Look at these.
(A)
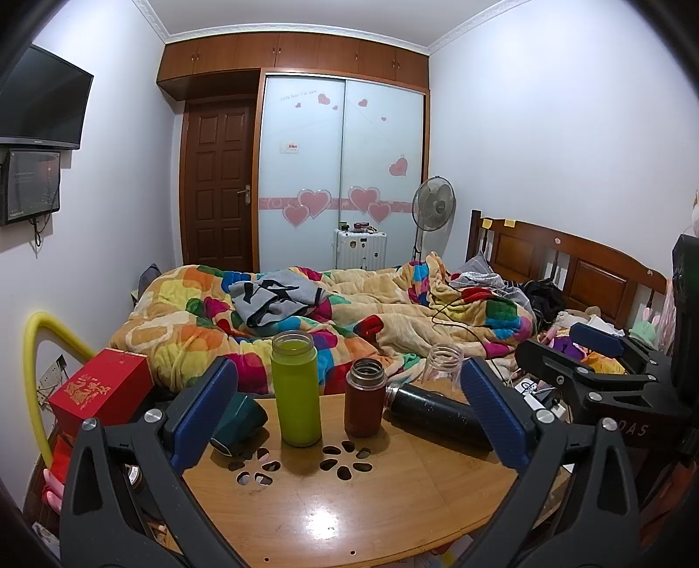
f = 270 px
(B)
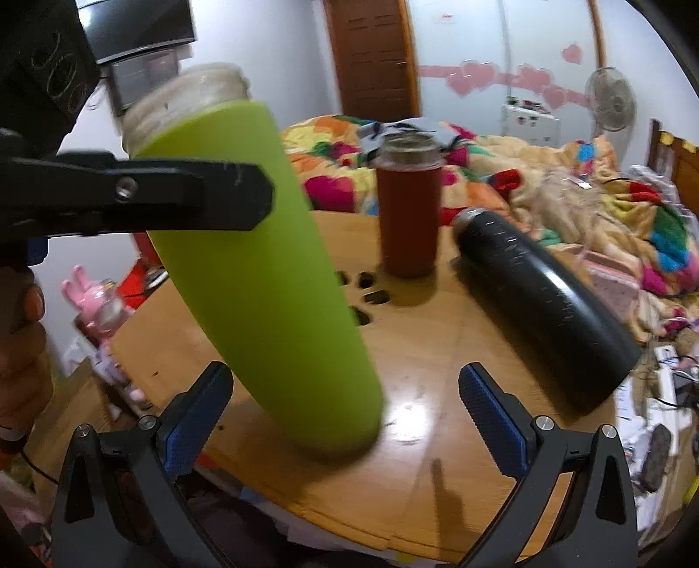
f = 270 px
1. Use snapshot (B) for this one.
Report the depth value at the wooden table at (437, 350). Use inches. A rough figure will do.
8
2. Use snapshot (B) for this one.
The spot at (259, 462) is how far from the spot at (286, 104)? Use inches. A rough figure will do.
95
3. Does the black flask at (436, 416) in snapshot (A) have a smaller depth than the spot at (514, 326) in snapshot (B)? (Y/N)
N
